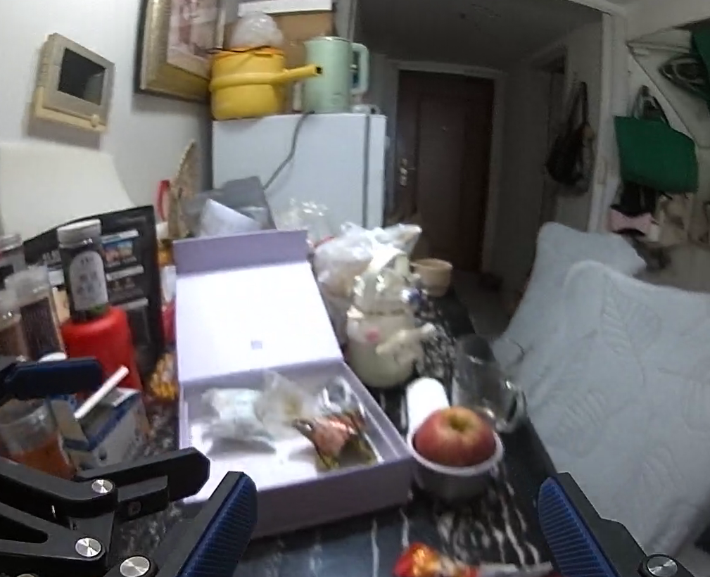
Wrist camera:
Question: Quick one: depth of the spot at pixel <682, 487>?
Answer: 32.5 cm

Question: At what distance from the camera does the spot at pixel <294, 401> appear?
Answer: 51.4 cm

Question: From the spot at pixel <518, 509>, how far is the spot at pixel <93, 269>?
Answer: 54.8 cm

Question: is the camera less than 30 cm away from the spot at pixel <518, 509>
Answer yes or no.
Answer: no

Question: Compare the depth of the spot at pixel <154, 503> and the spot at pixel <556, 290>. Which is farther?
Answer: the spot at pixel <556, 290>

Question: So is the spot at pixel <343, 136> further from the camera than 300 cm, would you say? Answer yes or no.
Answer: no

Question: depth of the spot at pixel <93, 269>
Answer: 45.7 cm

